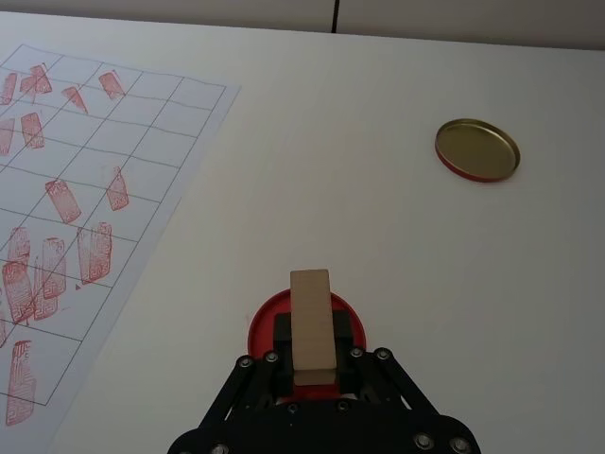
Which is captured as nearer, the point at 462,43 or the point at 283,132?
the point at 283,132

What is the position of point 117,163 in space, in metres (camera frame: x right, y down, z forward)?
(-0.144, -0.049, 0.284)

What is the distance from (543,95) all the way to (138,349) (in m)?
0.406

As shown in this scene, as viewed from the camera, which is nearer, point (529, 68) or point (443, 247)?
point (443, 247)

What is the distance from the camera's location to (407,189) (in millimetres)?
288

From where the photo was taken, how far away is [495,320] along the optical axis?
0.244 metres

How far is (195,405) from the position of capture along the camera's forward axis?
21.7cm

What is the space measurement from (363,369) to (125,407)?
6.13 inches

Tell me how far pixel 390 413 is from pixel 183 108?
0.943 feet

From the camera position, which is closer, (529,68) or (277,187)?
(277,187)

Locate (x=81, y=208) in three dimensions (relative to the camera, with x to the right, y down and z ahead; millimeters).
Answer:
(-159, -13, 263)

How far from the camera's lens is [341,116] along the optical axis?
0.319 m

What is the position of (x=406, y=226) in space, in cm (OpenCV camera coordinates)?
(7.5, 0.0, 27.3)

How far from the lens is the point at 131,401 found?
0.216 metres

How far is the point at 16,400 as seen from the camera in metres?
0.206

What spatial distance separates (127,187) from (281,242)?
122mm

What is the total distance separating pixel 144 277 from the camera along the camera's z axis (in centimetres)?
24.3

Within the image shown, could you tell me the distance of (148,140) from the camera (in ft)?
0.972

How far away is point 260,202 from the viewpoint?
27.5 cm

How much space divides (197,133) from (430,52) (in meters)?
0.249

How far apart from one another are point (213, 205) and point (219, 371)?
0.114m
